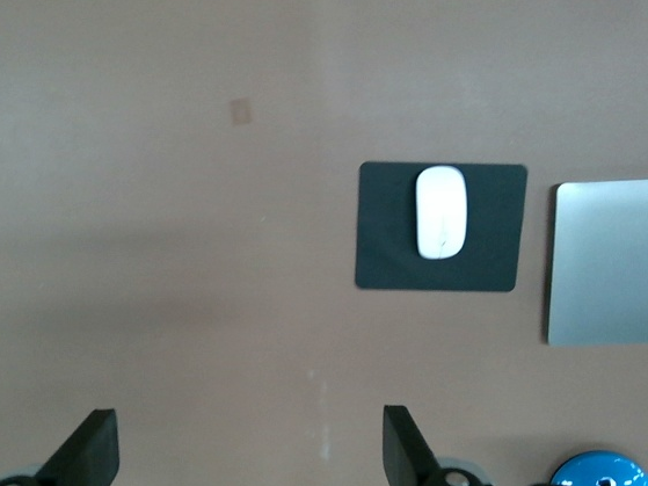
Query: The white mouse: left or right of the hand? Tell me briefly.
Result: right
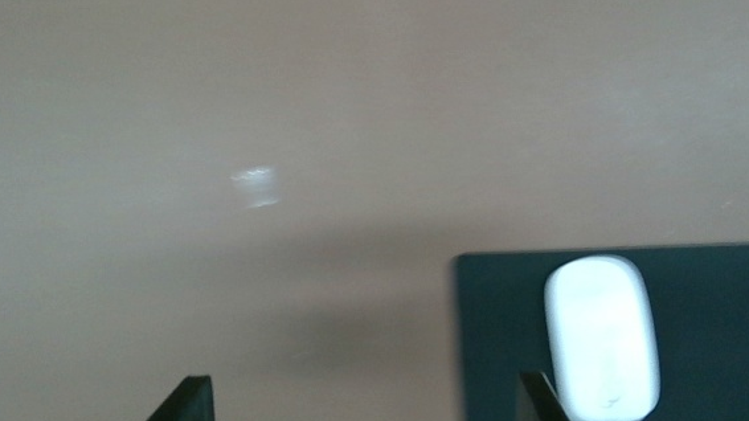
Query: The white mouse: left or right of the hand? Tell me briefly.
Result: right
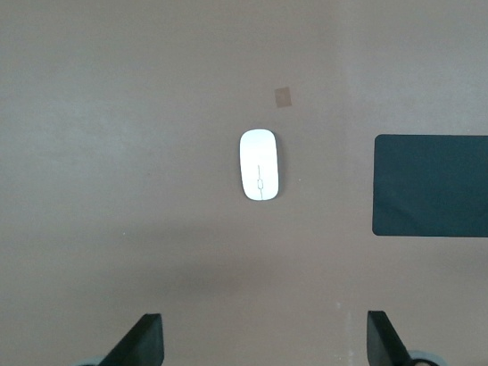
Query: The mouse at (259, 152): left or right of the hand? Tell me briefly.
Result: left
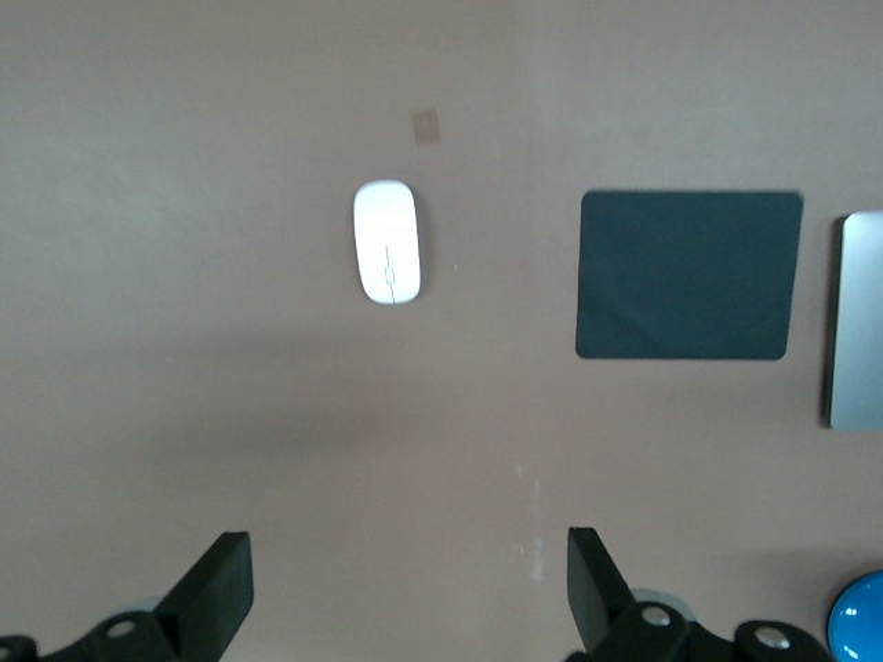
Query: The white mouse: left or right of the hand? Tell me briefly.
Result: left
